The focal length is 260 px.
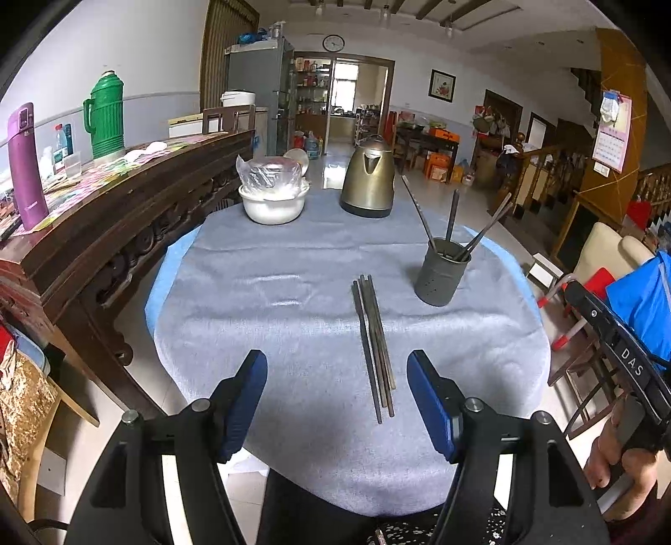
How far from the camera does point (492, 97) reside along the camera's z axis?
318.7cm

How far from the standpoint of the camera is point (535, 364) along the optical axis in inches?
13.31

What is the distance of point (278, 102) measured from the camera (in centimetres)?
227.9

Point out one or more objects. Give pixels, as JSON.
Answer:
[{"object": "dark wood sideboard", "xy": [109, 227]}]

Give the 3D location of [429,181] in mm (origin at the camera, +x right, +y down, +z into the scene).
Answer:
(1472, -1655, 3590)

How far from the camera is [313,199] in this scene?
780 mm

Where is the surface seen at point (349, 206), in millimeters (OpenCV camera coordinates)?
(41, -230, 707)

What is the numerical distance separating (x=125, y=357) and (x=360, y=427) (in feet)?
1.506

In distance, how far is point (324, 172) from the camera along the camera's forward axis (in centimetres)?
322.1

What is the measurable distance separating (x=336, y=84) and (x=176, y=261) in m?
4.809

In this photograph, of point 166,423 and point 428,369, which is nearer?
point 166,423

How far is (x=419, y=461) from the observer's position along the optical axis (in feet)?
0.756

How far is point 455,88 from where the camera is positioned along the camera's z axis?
3215 millimetres

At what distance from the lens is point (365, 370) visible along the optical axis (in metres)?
0.326

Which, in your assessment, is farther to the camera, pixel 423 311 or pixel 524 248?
pixel 524 248

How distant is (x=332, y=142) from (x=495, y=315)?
495.2cm

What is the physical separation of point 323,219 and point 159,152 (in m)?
0.486

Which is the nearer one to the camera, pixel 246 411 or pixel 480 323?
pixel 246 411
